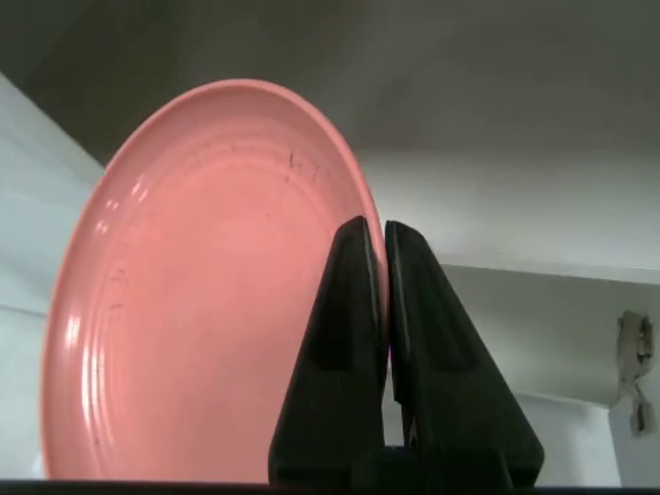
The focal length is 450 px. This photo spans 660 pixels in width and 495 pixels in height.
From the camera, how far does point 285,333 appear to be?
14.7 cm

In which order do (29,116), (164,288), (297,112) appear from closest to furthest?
(297,112), (164,288), (29,116)

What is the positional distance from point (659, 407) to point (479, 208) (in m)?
0.220

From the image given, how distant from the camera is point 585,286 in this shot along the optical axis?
0.531 meters

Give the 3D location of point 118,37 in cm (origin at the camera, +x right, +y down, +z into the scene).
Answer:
(-28.0, -27.8, 59.6)

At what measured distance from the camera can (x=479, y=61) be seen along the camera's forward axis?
1.322 feet

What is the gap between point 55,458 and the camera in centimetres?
17.8

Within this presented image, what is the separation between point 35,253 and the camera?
428mm

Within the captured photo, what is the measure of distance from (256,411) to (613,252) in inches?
9.35

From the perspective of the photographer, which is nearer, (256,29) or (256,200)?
(256,200)

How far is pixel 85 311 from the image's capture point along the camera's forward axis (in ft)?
0.653

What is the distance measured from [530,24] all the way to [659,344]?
0.309 metres

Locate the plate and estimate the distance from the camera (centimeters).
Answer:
[195, 275], 17.5 centimeters

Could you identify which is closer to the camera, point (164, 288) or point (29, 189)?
point (164, 288)

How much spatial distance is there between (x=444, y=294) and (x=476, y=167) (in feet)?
0.859

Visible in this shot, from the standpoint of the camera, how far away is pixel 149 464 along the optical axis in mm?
167

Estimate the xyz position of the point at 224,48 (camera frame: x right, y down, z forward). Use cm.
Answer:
(-12.5, -23.5, 53.1)

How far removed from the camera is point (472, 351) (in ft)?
0.278
